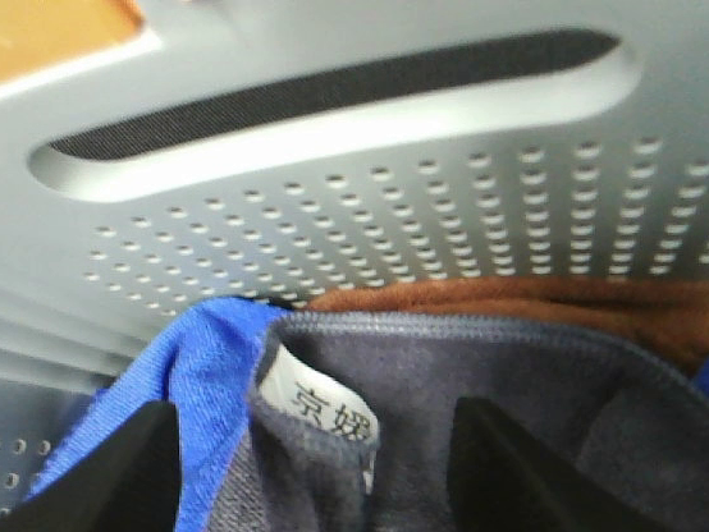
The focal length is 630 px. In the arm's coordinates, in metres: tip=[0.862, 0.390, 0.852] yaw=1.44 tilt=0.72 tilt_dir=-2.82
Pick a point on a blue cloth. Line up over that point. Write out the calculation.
Blue cloth: pixel (196, 365)
Where the gripper would land: (313, 445)
Error right in the image ≈ -0.056 m
Error up in the image ≈ 0.024 m
Image right, in the arm's axes = (cos(yaw), sin(yaw)) = (cos(1.44), sin(1.44)) = (0.130, 0.991)
Image up, in the arm's axes = (-sin(yaw), cos(yaw)) = (-0.991, 0.130)
Move = error right × image right + error up × image up = -0.056 × (0.130, 0.991) + 0.024 × (-0.991, 0.130) = (-0.031, -0.052) m
Target = tip + move = (0.862, 0.390) + (-0.031, -0.052) = (0.831, 0.338) m
Distance to move = √((-0.031)² + (-0.052)²) = 0.061 m
Lined up already (within 0.02 m)? 0.061 ≥ 0.02, so no
